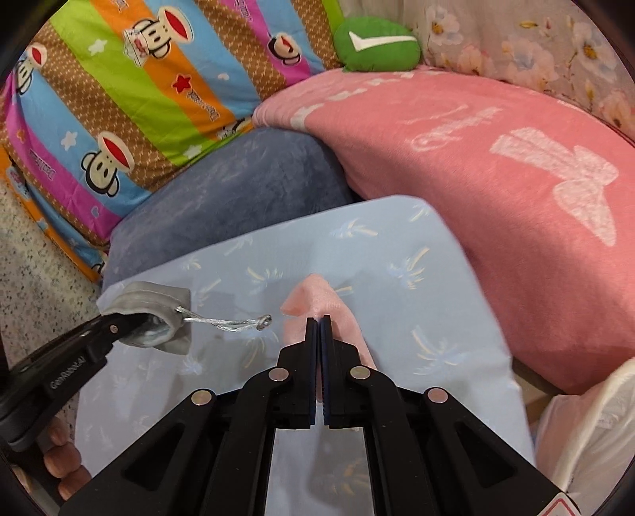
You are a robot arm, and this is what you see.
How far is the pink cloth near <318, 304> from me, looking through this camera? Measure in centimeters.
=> Close to 13.8cm.
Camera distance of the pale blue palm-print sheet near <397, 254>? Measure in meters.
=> It's 0.252m away.
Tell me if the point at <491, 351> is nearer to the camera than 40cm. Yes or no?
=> Yes.
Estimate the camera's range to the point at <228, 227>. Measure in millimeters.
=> That's 534mm.
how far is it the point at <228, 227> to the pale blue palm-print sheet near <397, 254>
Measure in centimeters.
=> 41.2cm
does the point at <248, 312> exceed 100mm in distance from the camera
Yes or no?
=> Yes.
